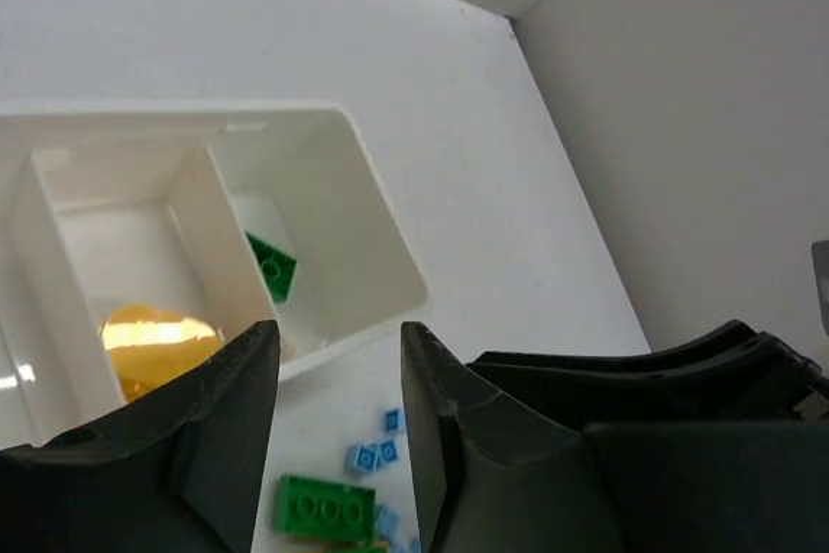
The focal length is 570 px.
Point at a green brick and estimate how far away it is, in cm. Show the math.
Position in the image: (329, 510)
Endpoints: (322, 537), (330, 483)
Apparent span = √((330 - 322)² + (537 - 483)²) = 55 px
Actual span ≈ 3.0 cm
Distance from the camera = focal length × actual span / apparent span = 570 × 3.0 / 55 = 31.1 cm
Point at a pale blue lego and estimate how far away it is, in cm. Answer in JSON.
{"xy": [387, 517], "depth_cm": 35.4}
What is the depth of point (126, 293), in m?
0.315
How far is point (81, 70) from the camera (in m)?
0.356
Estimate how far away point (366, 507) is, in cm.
34.6
